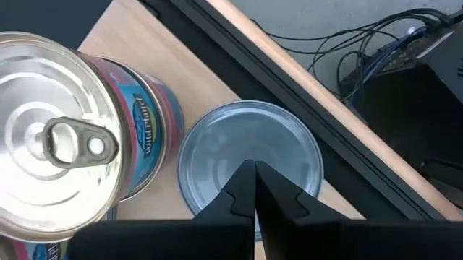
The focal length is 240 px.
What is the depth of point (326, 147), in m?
0.185
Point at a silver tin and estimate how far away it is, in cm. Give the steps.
Pixel: (248, 130)
Endpoints: (178, 163), (316, 143)
Apparent size = √((316 − 178)² + (163 − 143)²) = 139 px
Actual size ≈ 7.8 cm
Distance from the camera = focal length × actual size ÷ apparent size = 240 × 7.8 ÷ 139 = 13.5 cm
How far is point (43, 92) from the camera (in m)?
0.093
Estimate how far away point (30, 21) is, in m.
0.222
